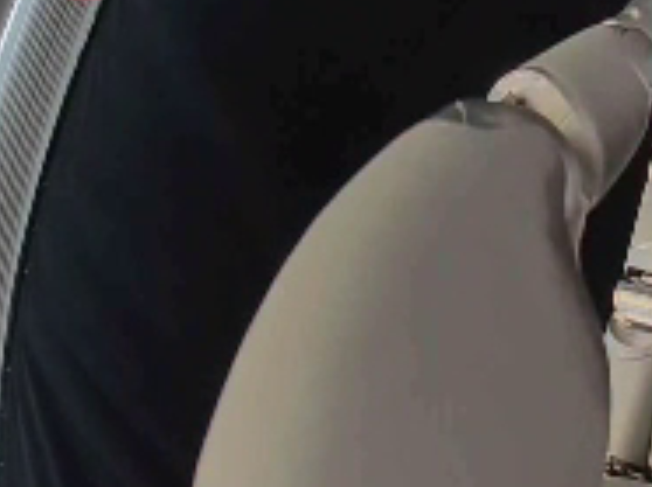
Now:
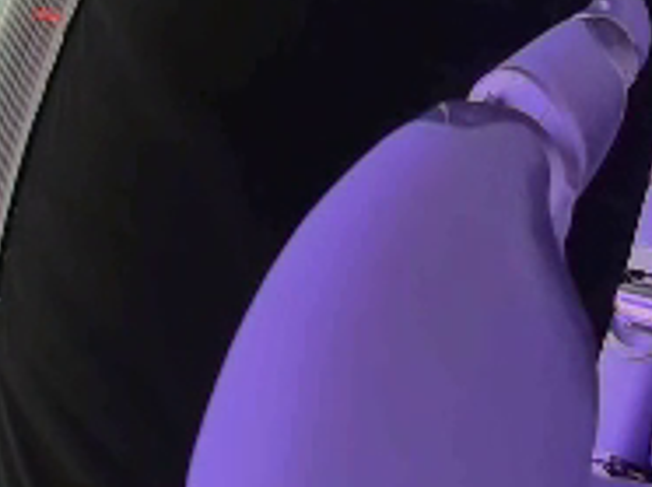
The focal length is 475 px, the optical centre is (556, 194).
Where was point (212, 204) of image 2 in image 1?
[240, 186]
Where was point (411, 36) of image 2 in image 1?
[446, 24]
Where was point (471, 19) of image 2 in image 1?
[507, 9]
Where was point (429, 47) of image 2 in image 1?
[464, 35]
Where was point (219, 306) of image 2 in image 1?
[244, 288]
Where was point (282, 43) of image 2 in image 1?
[314, 27]
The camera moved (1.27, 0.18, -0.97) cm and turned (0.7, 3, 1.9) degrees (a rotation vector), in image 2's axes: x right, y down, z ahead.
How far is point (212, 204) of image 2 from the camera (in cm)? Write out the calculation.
In image 1: (240, 186)
Lens distortion: too large to triangulate
Depth by eye ~ 68.5 cm
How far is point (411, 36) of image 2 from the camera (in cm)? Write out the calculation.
In image 1: (446, 24)
Lens distortion: too large to triangulate
Depth by eye ~ 72.0 cm
